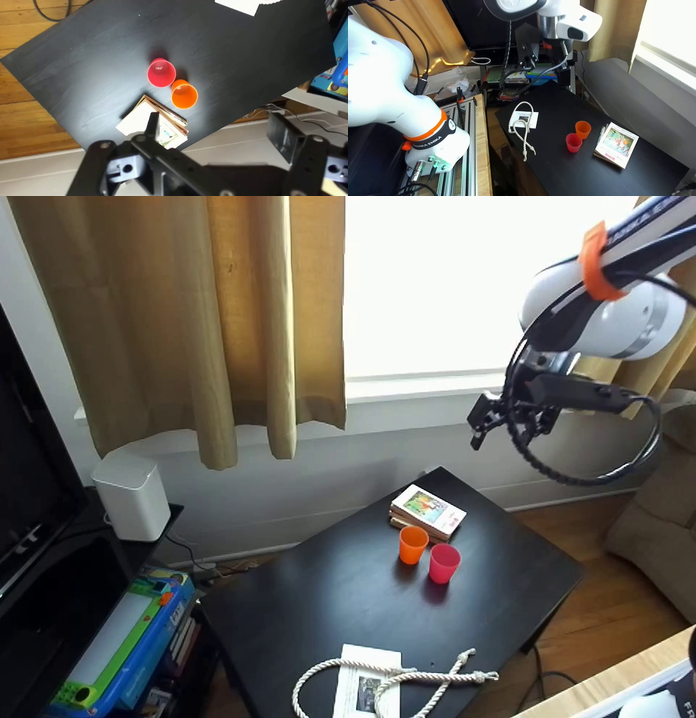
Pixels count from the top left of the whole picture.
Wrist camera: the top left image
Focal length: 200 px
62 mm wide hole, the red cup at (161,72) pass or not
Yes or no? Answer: No
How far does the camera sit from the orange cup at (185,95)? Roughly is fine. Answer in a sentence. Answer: From the lens, the orange cup at (185,95) is about 635 mm away.
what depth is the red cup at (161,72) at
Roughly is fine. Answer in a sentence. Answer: The camera is separated from the red cup at (161,72) by 622 mm.
